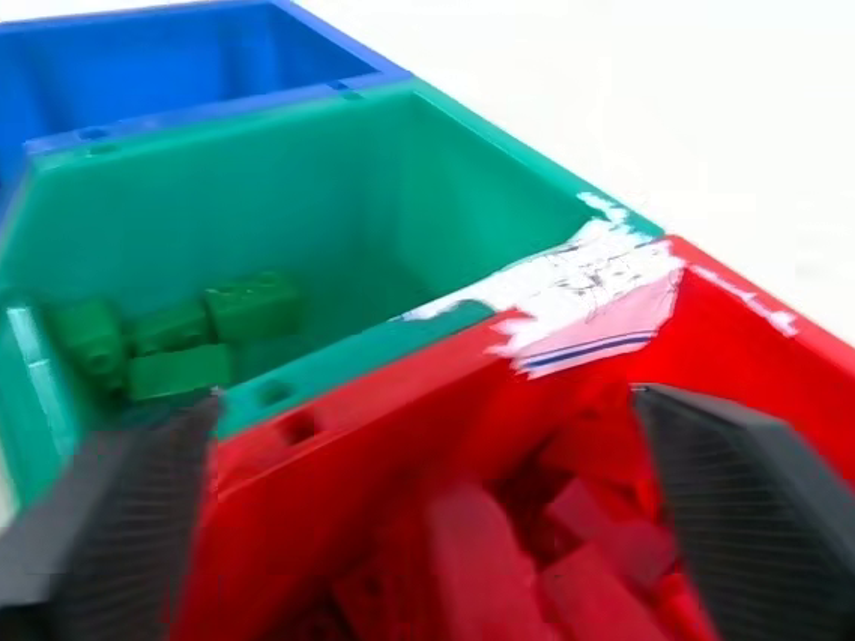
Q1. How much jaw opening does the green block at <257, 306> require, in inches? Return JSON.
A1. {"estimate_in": 0.9}

